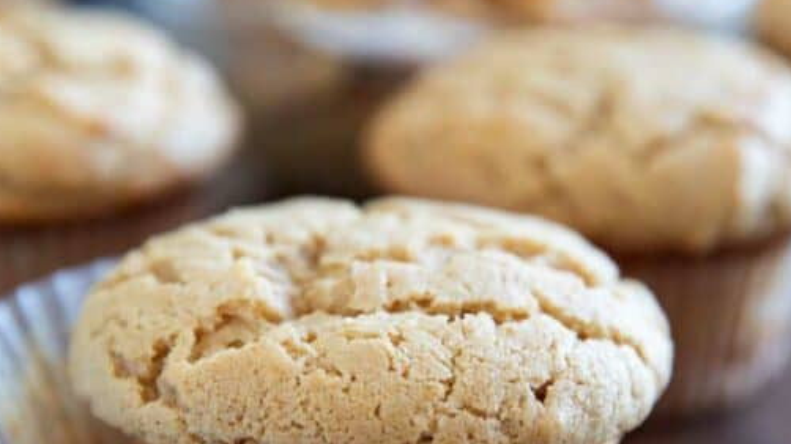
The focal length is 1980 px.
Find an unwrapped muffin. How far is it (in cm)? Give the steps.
Position in the image: (372, 413)
Edges: (74, 384), (637, 422)
Apparent size = sqrt((637 - 74)**2 + (422 - 384)**2) = 564 px
Physical size ~ 6.9 cm
Depth = focal length * physical size / apparent size = 1980 * 6.9 / 564 = 24.2 cm
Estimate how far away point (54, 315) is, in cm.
28.3
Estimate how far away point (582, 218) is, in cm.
29.7
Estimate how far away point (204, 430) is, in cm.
23.4
